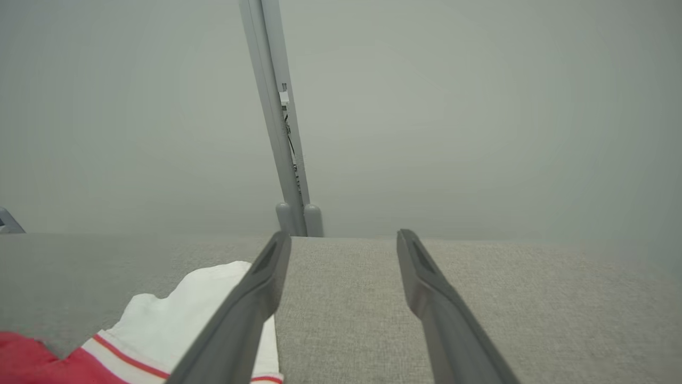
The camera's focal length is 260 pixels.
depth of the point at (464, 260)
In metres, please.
The depth is 0.28 metres.
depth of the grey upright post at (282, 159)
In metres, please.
The depth is 0.60 metres.
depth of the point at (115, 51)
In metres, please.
The depth is 0.52 metres.
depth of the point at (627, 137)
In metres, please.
The depth is 0.44 metres.
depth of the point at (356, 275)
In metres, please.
The depth is 0.26 metres.
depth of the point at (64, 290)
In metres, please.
The depth is 0.27 metres.
